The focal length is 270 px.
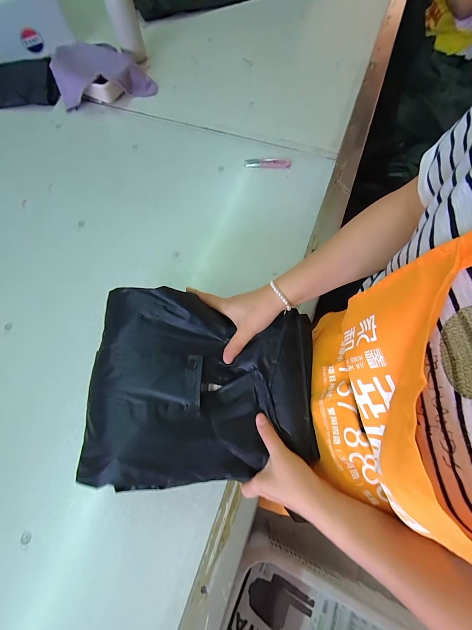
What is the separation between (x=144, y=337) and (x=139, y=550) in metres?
0.295

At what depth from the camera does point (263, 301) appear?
1.149 ft

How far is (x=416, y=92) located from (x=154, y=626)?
171.1cm

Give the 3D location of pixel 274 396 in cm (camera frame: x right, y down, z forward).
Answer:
(4.8, 10.4, 34.2)

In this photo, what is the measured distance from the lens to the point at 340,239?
0.334m

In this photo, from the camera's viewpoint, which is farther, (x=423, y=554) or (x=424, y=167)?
(x=424, y=167)

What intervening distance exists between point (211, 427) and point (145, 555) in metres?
0.212

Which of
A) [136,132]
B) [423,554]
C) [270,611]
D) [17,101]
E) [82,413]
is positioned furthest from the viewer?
[270,611]

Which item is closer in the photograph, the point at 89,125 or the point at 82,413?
the point at 82,413

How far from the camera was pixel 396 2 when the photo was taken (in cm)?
88.2

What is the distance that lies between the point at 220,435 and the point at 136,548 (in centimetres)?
21.3

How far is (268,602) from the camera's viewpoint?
0.807 metres

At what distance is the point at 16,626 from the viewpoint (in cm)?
35.1

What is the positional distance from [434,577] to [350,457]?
10.1cm

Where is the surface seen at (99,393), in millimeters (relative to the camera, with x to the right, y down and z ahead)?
(-175, 101, 347)

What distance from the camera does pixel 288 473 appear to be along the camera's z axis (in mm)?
310

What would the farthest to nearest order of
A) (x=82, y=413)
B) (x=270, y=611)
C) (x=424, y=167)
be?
(x=270, y=611)
(x=82, y=413)
(x=424, y=167)

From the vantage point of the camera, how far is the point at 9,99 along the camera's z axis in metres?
0.700

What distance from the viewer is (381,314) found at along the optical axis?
0.230 meters

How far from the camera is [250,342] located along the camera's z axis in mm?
365

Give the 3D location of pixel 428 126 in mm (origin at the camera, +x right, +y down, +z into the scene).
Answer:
(754, -736, 1044)

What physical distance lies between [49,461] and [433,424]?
0.510m

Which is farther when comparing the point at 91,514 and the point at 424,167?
the point at 91,514
